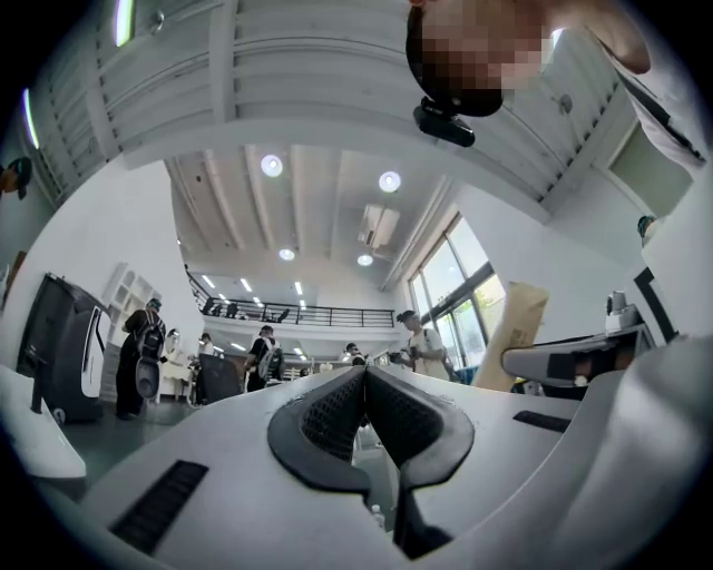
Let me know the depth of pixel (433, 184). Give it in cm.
I'd say 431.8 cm.
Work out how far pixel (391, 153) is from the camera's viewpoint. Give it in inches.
Depth: 45.7 in.
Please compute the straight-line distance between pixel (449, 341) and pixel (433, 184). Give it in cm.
Approximately 452.9 cm.
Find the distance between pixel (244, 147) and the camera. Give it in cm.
343.0 cm, roughly.
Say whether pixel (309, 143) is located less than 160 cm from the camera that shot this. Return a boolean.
True
